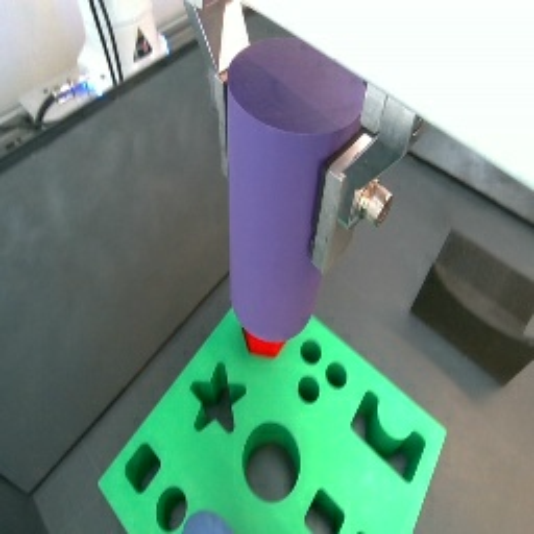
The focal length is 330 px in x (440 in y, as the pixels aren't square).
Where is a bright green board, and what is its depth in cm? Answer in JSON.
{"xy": [363, 455], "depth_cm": 29.6}
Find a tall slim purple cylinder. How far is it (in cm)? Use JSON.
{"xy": [290, 107], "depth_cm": 12.8}
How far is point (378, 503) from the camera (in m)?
0.278
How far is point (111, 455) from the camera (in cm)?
34.6
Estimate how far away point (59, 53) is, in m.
0.747
